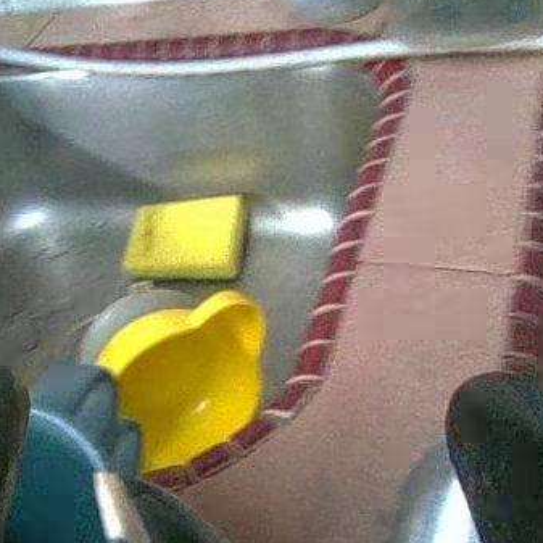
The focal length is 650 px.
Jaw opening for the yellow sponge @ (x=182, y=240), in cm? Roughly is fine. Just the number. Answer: 9
